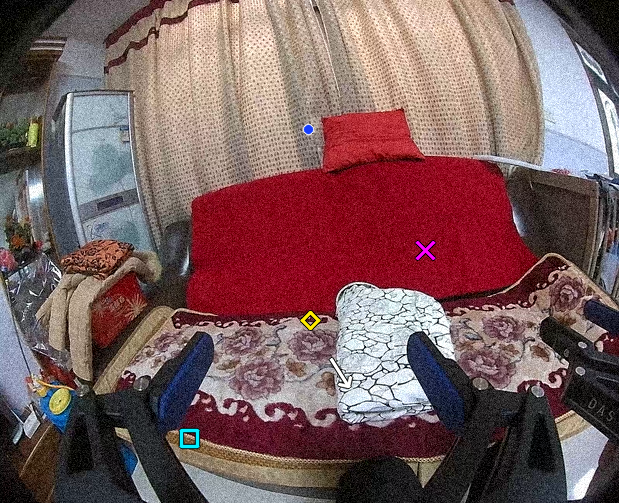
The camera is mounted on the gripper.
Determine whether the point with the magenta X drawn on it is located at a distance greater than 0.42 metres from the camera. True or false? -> True.
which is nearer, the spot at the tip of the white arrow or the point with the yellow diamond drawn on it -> The spot at the tip of the white arrow.
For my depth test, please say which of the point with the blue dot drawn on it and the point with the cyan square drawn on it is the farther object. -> The point with the blue dot drawn on it.
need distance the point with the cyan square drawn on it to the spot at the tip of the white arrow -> About 0.374 metres.
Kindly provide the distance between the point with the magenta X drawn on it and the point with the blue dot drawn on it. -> About 0.782 metres.
